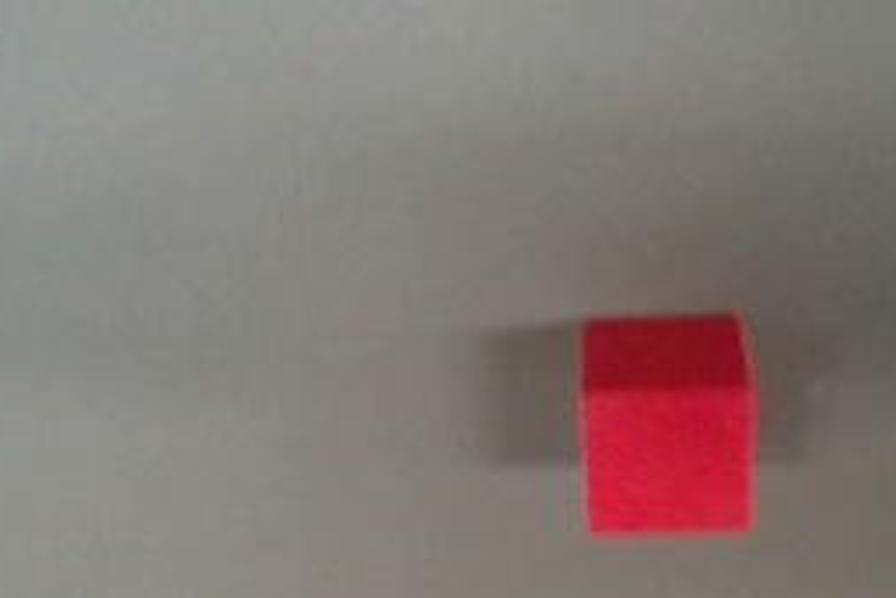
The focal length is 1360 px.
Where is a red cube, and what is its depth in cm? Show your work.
Pixel: (666, 379)
Endpoints: (668, 316), (668, 529)
Size in pixels = 529 - 316 = 213 px
Physical size ≈ 4.6 cm
Depth = focal length · physical size / size in pixels = 1360 · 4.6 / 213 = 29.4 cm
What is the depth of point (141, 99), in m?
0.269
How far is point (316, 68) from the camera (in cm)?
26.6
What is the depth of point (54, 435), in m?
0.311
